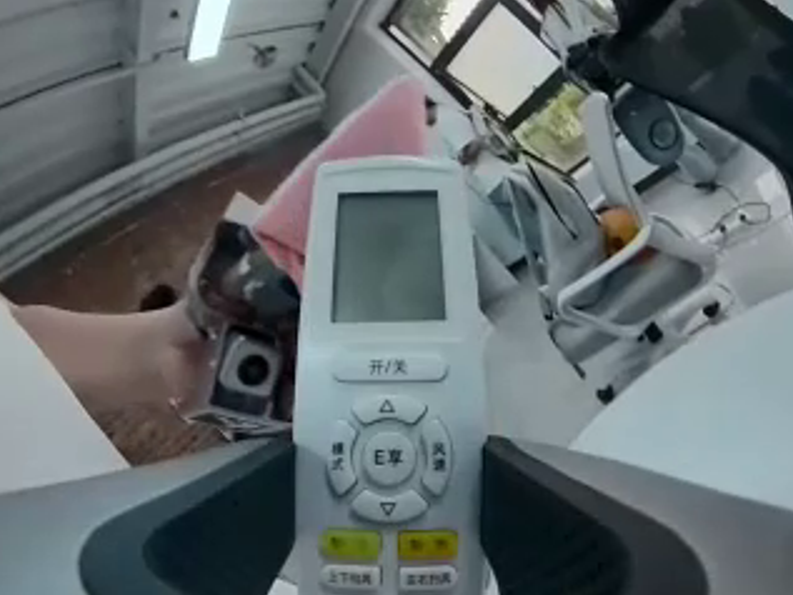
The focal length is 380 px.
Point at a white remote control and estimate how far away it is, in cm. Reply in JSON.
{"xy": [388, 406], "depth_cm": 9.2}
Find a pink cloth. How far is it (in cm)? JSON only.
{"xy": [388, 126], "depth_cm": 14.5}
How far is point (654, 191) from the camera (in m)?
2.391
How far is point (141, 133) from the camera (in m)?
2.137
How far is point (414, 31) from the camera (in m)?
3.051
